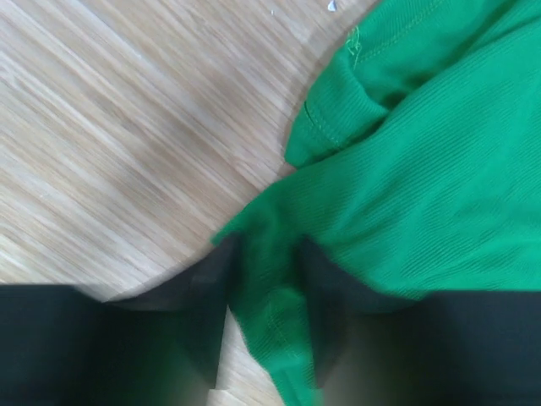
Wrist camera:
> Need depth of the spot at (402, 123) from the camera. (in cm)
13.6 cm
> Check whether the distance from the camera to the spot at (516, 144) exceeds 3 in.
Yes
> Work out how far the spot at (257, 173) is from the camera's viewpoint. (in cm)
15.4 cm
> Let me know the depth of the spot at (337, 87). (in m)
0.134 m
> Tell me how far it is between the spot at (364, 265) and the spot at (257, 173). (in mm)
63 mm
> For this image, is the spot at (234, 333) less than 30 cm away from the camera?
Yes
